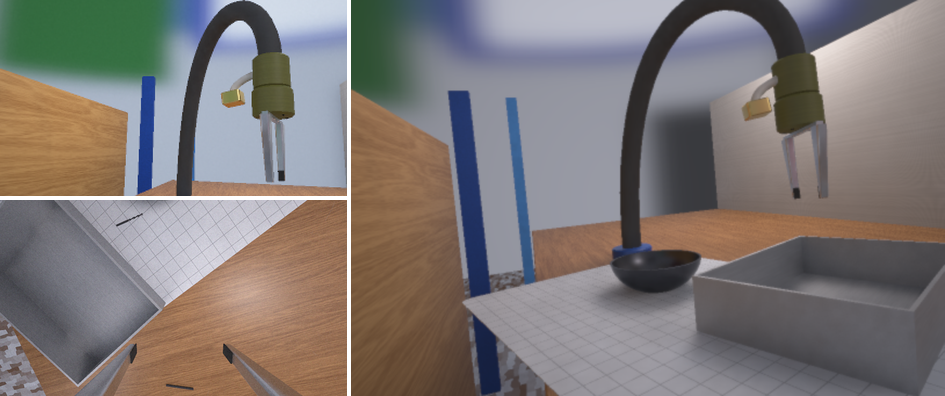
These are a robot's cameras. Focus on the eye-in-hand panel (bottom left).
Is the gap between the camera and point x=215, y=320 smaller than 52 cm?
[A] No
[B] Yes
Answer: B
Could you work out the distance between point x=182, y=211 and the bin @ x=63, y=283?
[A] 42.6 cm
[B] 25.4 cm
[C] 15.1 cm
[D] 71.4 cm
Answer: B
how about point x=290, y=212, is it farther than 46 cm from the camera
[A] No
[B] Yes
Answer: A
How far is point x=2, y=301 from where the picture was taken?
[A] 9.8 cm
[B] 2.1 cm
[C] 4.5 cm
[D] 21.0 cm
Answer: D
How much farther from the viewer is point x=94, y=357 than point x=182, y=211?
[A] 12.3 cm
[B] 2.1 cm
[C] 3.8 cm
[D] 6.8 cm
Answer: C
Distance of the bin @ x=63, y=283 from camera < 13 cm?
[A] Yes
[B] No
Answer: B
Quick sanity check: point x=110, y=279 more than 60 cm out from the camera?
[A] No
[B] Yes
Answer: A
